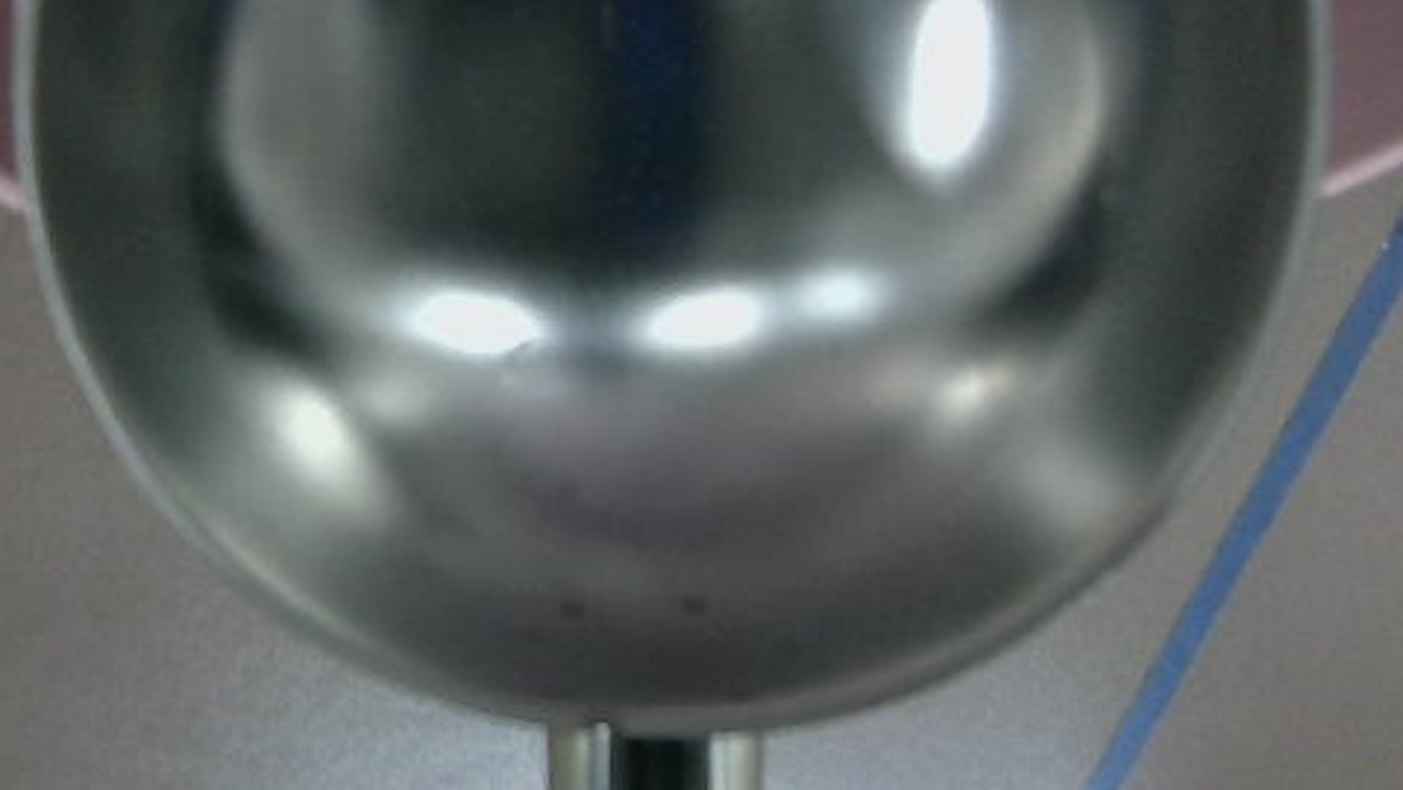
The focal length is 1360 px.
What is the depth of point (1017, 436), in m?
0.11
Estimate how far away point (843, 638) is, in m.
0.11
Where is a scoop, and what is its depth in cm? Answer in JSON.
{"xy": [673, 121], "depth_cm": 10.9}
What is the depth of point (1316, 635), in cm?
32.7
